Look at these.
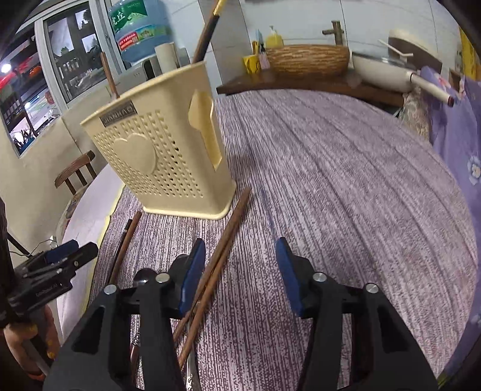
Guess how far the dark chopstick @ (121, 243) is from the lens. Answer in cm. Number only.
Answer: 20.7
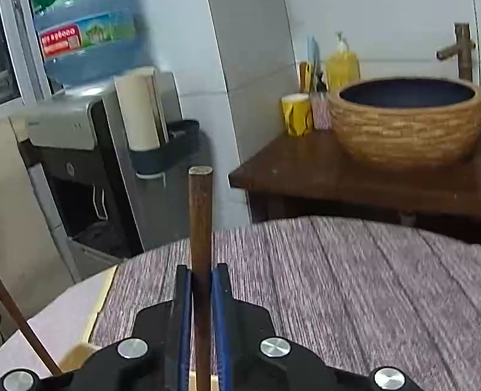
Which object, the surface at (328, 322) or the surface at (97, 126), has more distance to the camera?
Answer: surface at (97, 126)
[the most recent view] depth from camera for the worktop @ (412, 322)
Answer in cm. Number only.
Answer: 38.9
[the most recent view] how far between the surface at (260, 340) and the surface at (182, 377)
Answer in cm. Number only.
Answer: 2.1
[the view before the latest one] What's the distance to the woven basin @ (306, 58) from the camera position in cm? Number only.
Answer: 50.6
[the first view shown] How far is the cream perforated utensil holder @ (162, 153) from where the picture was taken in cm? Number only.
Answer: 14.8
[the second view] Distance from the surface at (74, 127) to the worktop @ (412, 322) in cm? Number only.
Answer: 73.9
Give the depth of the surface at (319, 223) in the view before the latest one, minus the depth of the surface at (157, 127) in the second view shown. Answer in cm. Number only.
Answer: -59.7
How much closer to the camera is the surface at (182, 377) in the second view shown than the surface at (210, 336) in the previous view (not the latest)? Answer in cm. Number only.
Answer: 4.5
